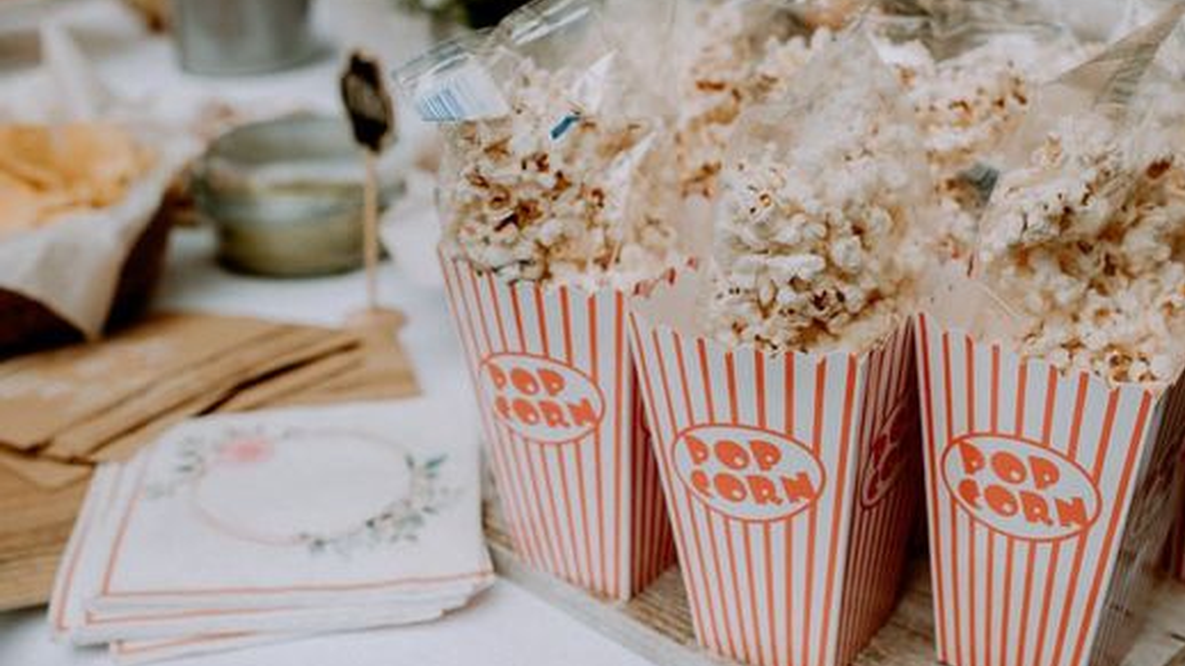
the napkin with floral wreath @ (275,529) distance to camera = 842 mm
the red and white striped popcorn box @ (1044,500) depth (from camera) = 722 mm
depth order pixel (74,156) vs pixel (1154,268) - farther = Pixel (74,156)
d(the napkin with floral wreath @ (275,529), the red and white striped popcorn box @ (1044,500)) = 323 mm
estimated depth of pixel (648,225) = 789 mm
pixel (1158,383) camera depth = 694 mm
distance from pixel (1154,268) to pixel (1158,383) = 51 mm
